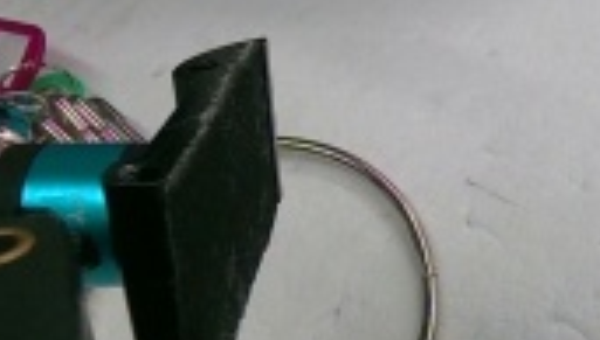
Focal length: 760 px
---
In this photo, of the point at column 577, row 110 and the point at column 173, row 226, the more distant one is the point at column 577, row 110.
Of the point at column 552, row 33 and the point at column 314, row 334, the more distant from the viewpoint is the point at column 552, row 33.
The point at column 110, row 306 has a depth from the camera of 176 mm.
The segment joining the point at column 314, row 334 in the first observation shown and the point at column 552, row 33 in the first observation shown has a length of 102 mm.
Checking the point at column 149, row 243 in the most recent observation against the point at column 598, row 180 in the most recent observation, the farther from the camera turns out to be the point at column 598, row 180 in the most recent observation.
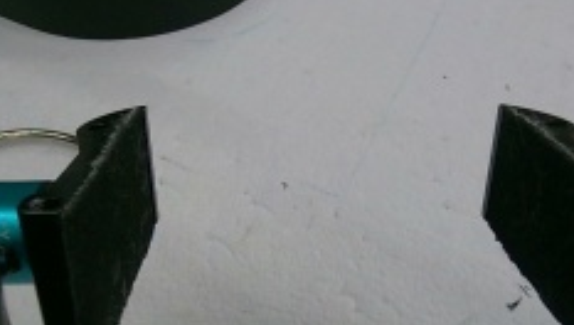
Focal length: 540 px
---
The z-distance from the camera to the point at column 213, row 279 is 157 mm.
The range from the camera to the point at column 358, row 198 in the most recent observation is 178 mm.
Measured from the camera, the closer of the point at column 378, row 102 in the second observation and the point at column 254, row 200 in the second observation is the point at column 254, row 200 in the second observation.
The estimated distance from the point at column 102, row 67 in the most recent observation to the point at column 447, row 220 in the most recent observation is 151 mm.
